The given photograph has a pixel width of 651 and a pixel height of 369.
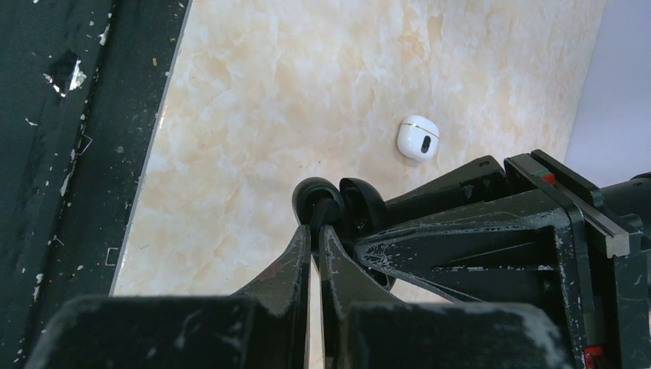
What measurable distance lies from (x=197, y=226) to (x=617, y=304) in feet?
0.801

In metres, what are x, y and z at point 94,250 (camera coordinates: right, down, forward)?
(-0.153, 0.042, 0.217)

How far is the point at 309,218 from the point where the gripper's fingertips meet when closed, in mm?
10

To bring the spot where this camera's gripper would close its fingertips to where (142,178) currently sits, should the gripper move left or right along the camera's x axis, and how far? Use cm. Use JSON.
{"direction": "left", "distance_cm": 12.1}

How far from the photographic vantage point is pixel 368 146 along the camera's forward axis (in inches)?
13.41

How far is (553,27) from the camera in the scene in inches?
21.15

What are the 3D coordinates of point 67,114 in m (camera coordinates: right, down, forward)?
(-0.153, -0.043, 0.195)

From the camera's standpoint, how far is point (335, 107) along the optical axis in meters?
0.309

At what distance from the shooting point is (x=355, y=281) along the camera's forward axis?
0.085 metres

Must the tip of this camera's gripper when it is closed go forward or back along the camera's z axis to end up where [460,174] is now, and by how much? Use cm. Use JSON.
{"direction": "forward", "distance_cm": 2.2}

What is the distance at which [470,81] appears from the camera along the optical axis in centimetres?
42.6

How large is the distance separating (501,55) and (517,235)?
42.0cm

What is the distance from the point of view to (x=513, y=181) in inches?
6.18

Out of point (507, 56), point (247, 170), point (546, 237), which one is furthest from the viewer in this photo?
point (507, 56)

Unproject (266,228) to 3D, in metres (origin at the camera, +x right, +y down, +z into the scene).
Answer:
(-0.051, 0.036, 0.286)

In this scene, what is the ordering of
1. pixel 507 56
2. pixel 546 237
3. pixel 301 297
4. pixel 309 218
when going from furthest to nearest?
pixel 507 56 > pixel 309 218 > pixel 546 237 > pixel 301 297

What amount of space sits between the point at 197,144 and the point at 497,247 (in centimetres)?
20.3

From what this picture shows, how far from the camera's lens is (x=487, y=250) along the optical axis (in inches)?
5.52

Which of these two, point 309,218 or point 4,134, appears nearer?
point 309,218

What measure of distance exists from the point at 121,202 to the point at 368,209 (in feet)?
0.562

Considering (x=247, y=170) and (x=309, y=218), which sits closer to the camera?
(x=309, y=218)

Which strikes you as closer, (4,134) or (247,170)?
(4,134)

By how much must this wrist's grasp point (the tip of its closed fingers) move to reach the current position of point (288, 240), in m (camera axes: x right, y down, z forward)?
(-0.030, 0.028, 0.153)

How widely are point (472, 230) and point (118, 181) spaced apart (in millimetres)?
215

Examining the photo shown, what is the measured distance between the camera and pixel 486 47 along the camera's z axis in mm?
435

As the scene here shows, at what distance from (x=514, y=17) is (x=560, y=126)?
261 mm

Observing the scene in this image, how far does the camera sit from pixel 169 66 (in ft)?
0.738
